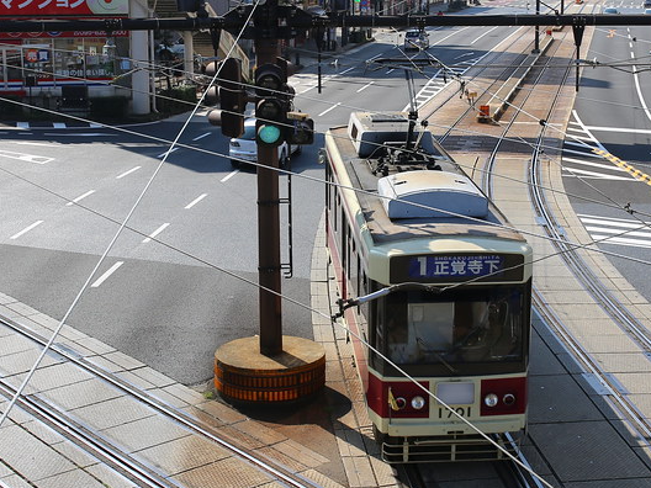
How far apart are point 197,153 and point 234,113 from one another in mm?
24049

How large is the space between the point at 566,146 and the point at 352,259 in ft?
88.5

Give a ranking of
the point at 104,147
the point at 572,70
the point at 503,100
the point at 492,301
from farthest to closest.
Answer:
the point at 572,70
the point at 503,100
the point at 104,147
the point at 492,301

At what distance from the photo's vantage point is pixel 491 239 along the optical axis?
13.3 m

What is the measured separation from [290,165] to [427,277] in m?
21.9

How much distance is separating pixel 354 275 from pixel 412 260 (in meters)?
2.28

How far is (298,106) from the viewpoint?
49.6 metres

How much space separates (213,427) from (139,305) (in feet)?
20.8

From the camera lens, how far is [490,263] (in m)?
13.0

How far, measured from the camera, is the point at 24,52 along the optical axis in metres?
50.9

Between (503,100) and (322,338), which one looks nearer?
(322,338)

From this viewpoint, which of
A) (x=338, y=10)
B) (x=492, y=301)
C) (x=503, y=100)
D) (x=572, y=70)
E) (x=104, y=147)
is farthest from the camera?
(x=572, y=70)

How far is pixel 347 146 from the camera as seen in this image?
66.1ft

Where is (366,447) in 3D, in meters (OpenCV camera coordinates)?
(0.57, 2.79, 15.09)

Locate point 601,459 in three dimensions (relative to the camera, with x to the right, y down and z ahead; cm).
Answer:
(370, 289, 1460)

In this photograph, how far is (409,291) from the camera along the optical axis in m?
13.2

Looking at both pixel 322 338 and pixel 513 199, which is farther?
pixel 513 199

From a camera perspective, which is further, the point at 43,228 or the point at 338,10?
the point at 43,228

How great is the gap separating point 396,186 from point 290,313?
681 centimetres

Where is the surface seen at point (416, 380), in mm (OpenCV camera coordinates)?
(1096, 1640, 13215)

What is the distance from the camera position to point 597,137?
42998mm

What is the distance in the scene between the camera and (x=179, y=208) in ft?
99.2

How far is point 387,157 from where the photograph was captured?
677 inches
